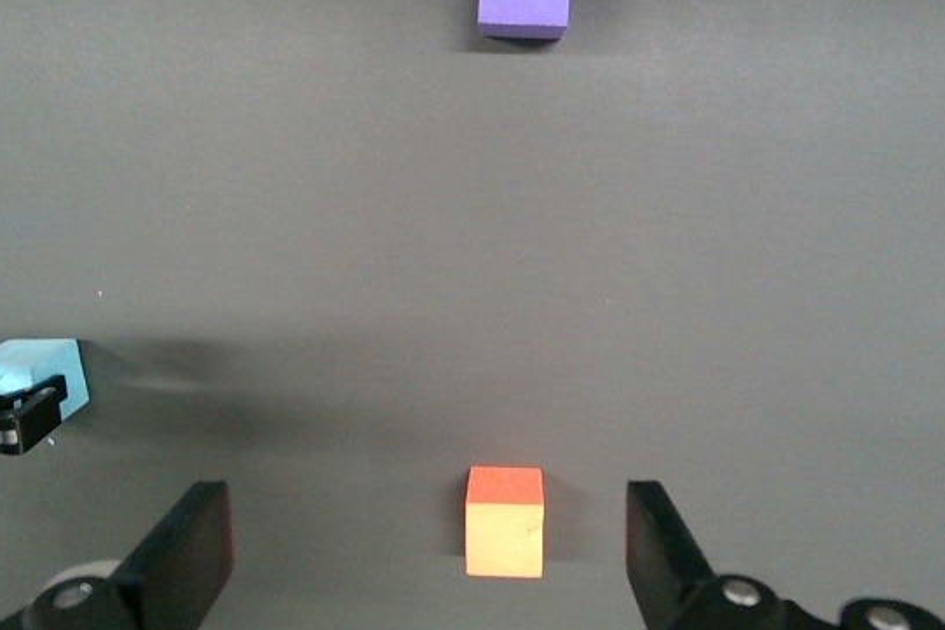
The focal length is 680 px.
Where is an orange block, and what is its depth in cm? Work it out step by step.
Location: (503, 494)
Edge pixels: (504, 468), (504, 576)
Apparent span = 576 - 468 = 108 px
Real span ≈ 8.4 cm
Depth = focal length * real span / apparent span = 680 * 8.4 / 108 = 52.9 cm
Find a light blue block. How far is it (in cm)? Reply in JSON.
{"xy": [20, 363], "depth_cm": 53.0}
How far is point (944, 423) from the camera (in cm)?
54.6
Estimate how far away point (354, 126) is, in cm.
53.6
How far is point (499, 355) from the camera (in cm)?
56.2
